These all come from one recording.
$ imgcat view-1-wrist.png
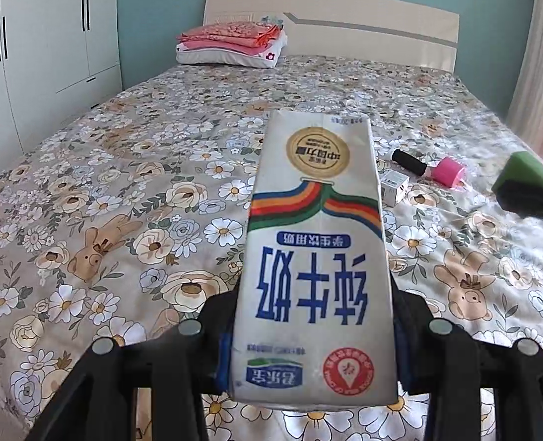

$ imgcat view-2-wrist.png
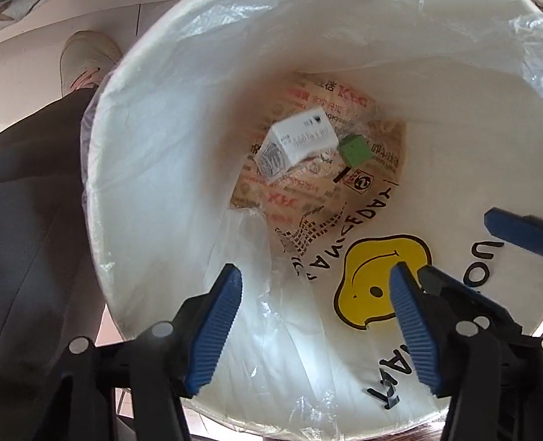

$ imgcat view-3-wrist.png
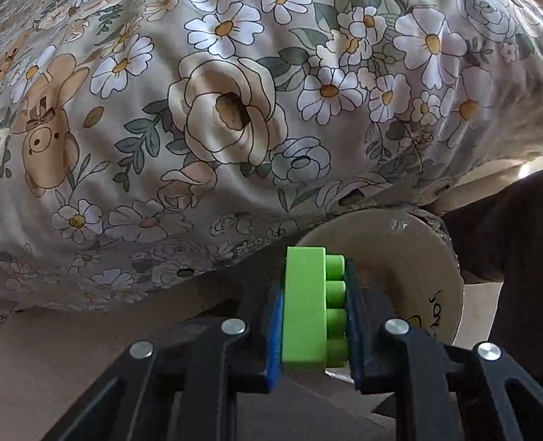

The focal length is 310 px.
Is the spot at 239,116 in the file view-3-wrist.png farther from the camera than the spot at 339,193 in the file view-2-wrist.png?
nope
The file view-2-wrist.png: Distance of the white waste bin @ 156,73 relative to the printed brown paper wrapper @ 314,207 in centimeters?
30.5 cm
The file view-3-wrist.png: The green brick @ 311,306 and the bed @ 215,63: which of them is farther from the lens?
the bed
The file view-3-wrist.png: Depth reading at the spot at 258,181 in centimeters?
24.7 cm
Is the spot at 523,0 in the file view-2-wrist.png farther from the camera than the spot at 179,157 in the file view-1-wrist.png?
nope
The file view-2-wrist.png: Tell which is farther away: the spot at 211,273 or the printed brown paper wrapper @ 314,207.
the printed brown paper wrapper @ 314,207
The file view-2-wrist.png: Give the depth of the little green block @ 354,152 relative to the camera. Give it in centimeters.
34.3 cm
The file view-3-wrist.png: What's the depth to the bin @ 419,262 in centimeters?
44.7 cm
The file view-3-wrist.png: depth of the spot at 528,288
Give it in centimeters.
25.1 cm
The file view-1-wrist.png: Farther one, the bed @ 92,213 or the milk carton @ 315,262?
the bed
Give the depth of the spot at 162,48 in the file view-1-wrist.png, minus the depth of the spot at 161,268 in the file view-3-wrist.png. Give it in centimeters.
169.2 cm
